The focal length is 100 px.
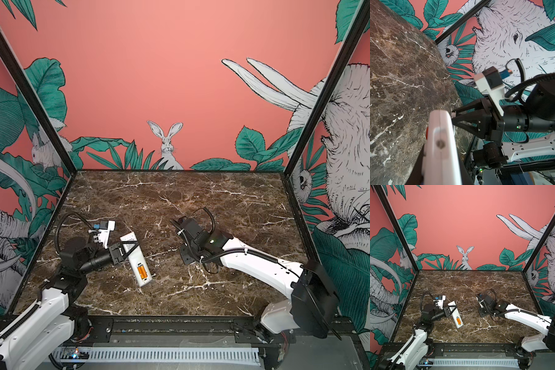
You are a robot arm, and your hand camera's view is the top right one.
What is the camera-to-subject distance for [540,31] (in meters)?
0.717

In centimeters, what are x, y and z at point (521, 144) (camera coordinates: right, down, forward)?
(21.4, 18.5, 46.9)

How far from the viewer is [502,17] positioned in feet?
2.490

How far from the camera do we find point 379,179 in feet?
0.530

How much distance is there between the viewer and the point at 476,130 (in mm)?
260

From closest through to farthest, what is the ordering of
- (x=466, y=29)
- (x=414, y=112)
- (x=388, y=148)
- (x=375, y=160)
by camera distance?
(x=375, y=160) → (x=388, y=148) → (x=414, y=112) → (x=466, y=29)

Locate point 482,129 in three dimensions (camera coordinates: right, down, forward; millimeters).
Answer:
(41, 77, 249)

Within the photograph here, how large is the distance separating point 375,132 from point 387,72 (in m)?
0.159

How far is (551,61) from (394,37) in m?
0.828

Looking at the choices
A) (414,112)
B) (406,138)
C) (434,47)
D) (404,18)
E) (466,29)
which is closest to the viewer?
(406,138)

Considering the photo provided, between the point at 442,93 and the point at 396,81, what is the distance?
0.282 meters

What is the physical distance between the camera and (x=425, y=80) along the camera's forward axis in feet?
1.433

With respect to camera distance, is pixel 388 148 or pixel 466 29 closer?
pixel 388 148

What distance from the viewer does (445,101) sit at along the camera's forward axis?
52.8cm

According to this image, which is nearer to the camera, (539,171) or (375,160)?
(375,160)

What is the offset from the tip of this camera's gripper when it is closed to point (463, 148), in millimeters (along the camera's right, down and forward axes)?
(19, 195, 414)

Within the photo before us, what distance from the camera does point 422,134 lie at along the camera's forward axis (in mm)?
299

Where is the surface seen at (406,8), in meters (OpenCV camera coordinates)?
(-0.300, -0.420, 0.489)

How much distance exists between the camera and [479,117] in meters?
0.236

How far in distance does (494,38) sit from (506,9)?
176mm

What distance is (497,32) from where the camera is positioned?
77.1cm

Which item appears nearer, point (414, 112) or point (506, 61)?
point (414, 112)

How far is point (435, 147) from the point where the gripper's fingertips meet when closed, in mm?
48

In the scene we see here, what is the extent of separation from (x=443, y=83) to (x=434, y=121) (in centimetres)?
56.0

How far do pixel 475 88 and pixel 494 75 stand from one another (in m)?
0.615

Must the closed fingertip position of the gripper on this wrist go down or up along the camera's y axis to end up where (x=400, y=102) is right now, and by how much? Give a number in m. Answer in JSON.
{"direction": "up", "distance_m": 0.021}

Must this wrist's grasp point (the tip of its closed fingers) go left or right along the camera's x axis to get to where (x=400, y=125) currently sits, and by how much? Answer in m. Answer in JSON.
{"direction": "left", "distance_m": 0.135}
